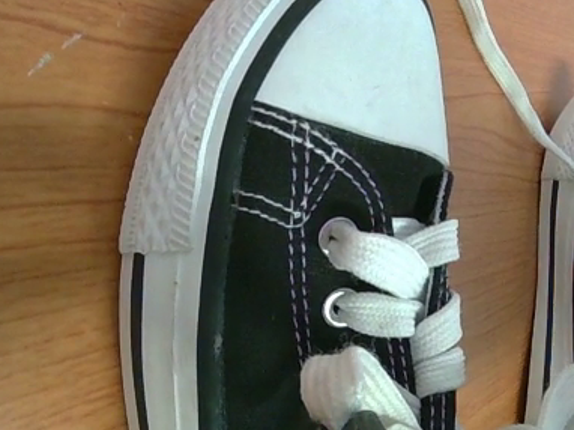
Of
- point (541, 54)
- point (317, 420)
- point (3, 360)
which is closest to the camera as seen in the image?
point (317, 420)

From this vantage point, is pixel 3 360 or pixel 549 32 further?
pixel 549 32

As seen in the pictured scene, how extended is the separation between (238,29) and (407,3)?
1.97 inches

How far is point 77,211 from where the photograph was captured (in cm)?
12.6

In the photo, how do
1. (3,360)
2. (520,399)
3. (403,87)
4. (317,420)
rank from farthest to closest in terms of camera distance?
(520,399), (403,87), (3,360), (317,420)

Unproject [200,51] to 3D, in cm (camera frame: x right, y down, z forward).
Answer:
(-1.8, -3.5, 12.8)

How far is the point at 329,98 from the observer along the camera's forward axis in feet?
0.428

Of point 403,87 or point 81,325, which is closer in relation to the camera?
point 81,325

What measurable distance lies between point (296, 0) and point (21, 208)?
71 millimetres

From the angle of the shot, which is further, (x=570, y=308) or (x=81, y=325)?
(x=570, y=308)

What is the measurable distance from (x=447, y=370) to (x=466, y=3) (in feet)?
0.625

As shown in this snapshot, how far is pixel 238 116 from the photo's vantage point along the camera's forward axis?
4.81 inches

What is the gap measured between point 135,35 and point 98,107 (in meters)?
0.020

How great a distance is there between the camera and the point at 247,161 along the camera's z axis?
0.121m

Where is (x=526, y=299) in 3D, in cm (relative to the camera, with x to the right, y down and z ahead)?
(13.5, 4.8, 32.0)

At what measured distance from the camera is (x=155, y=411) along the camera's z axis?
0.395 feet

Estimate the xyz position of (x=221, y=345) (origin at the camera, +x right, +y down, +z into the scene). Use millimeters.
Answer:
(-13, 26, 118)

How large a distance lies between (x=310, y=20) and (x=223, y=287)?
6.1cm

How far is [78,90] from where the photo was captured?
12.7cm

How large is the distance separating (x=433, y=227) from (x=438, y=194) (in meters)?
0.011

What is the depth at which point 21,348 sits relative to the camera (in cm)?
11.6

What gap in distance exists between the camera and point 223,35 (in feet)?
0.418

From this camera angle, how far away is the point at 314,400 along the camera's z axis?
8.7 centimetres
